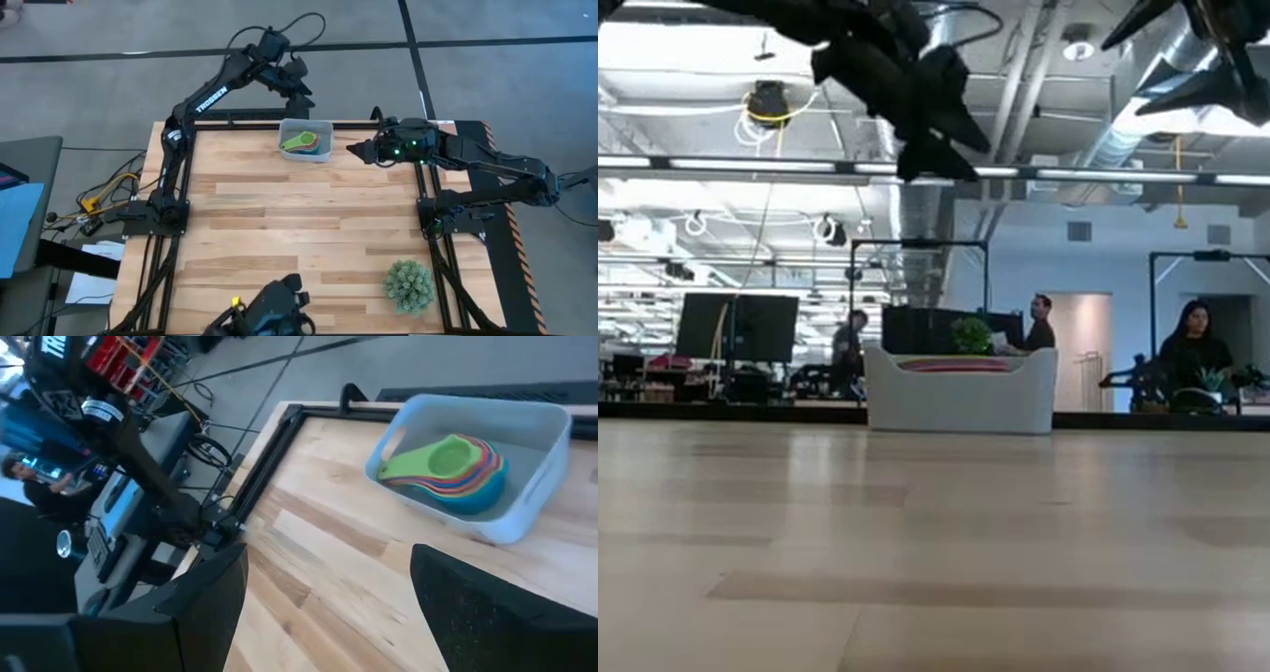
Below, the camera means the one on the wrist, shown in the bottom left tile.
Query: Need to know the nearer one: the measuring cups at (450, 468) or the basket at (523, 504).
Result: The nearer one is the basket.
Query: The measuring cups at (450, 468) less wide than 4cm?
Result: no
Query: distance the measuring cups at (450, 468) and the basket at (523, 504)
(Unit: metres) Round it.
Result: About 0.08m.
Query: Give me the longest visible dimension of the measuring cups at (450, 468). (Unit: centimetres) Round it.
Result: around 12cm
